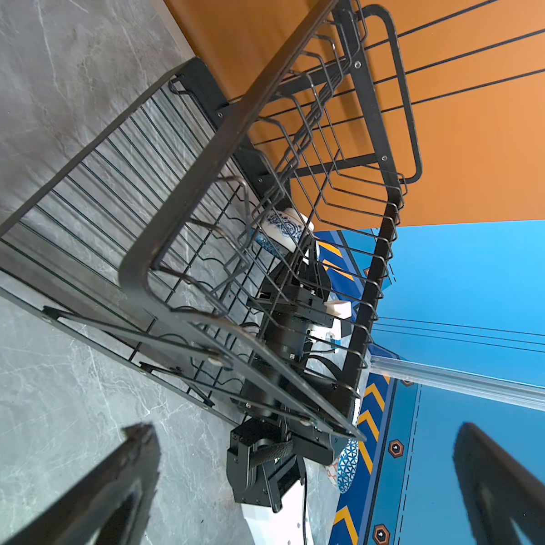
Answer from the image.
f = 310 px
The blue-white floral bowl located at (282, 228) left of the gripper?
Yes
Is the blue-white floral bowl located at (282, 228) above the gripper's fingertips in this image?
Yes
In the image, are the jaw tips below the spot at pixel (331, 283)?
Yes
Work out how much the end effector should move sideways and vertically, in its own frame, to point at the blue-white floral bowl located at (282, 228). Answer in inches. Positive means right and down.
(-1.2, 1.9)
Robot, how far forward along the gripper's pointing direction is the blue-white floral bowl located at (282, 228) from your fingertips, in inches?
12.5
